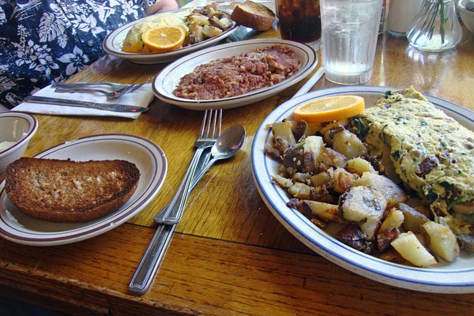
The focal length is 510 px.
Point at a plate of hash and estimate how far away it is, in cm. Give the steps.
Position in the image: (235, 73)
Opposite edges: (154, 89), (317, 56)
Size in pixels = √((317 − 154)² + (89 − 56)²) = 166 px
Real size ≈ 21.3 cm
Depth = focal length × real size ÷ size in pixels = 510 × 21.3 ÷ 166 = 65.4 cm
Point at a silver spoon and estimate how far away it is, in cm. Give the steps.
Position in the image: (167, 231)
Opposite edges: (130, 291), (239, 125)
Size in pixels = √((239 − 130)² + (291 − 125)²) = 199 px
Real size ≈ 17.6 cm
Depth = focal length × real size ÷ size in pixels = 510 × 17.6 ÷ 199 = 45.1 cm
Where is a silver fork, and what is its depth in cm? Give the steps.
Position in the image: (168, 230)
Opposite edges: (135, 293), (219, 110)
Size in pixels = √((219 − 135)² + (293 − 110)²) = 201 px
Real size ≈ 17.5 cm
Depth = focal length × real size ÷ size in pixels = 510 × 17.5 ÷ 201 = 44.4 cm
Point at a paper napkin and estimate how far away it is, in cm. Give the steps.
Position in the image: (54, 109)
Opposite edges: (13, 109), (152, 99)
Size in pixels = √((152 − 13)² + (109 − 99)²) = 139 px
Real size ≈ 18.5 cm
Depth = focal length × real size ÷ size in pixels = 510 × 18.5 ÷ 139 = 67.9 cm
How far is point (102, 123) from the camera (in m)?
0.644
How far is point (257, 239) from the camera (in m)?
0.449
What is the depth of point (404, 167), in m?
0.439
